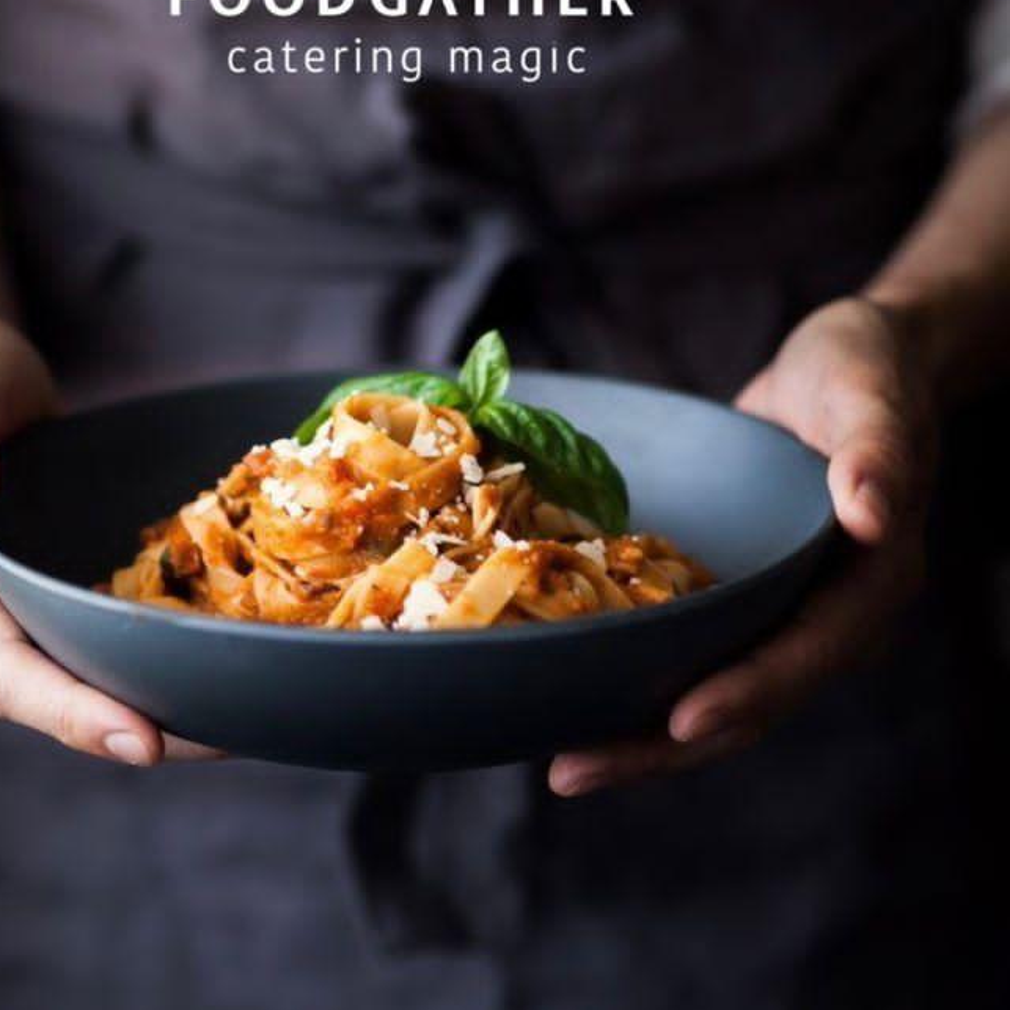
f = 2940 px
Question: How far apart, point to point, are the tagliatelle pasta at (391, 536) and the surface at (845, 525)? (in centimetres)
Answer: The 3D distance between the tagliatelle pasta at (391, 536) and the surface at (845, 525) comes to 12.8 cm.

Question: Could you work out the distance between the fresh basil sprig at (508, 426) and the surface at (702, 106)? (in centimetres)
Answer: The segment joining the fresh basil sprig at (508, 426) and the surface at (702, 106) has a length of 22.3 cm.

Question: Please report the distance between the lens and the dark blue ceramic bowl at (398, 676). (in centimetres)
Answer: Along the camera's viewing axis, the dark blue ceramic bowl at (398, 676) is 73.9 cm out.

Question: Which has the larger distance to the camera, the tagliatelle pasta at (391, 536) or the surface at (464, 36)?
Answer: Between the tagliatelle pasta at (391, 536) and the surface at (464, 36), the greater distance from the camera belongs to the surface at (464, 36).

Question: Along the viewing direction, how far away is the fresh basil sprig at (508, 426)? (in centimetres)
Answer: The camera is separated from the fresh basil sprig at (508, 426) by 84.8 cm.

